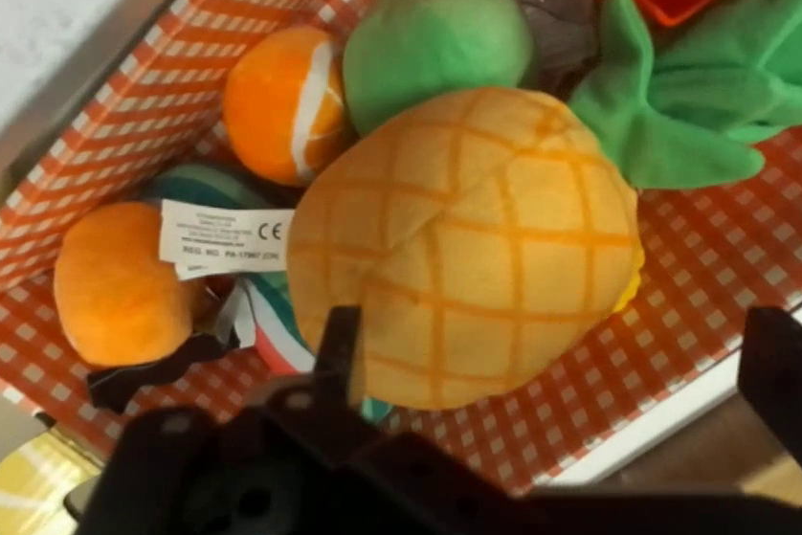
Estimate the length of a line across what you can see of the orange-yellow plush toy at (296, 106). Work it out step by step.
Physical size ≈ 4.0 cm
Edge pixels: (224, 121), (342, 98)
Size in pixels = √((342 − 224)² + (121 − 98)²) = 120 px
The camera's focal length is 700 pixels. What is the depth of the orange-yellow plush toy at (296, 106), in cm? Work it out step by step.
Distance = focal length × physical size / size in pixels = 700 × 4.0 / 120 = 23.3 cm
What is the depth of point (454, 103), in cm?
18.2
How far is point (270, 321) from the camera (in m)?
0.252
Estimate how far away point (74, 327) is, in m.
0.219
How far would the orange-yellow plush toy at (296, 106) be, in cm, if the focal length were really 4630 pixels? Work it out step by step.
Distance = focal length × physical size / size in pixels = 4630 × 4.0 / 120 = 154.3 cm
